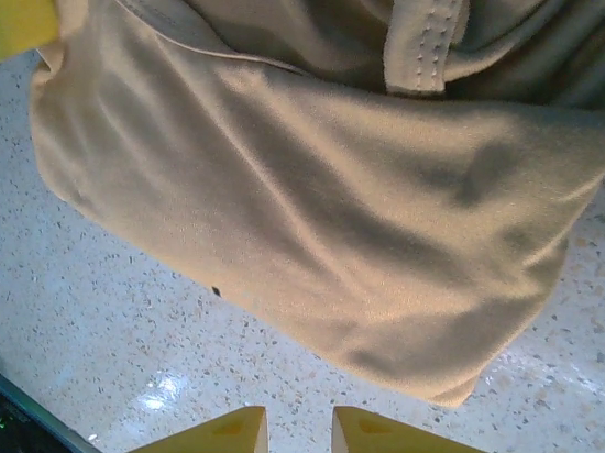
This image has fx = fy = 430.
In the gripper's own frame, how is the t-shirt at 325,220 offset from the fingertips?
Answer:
Right 0.8 centimetres, up 2.7 centimetres, forward 5.7 centimetres.
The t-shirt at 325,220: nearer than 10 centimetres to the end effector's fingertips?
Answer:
Yes.
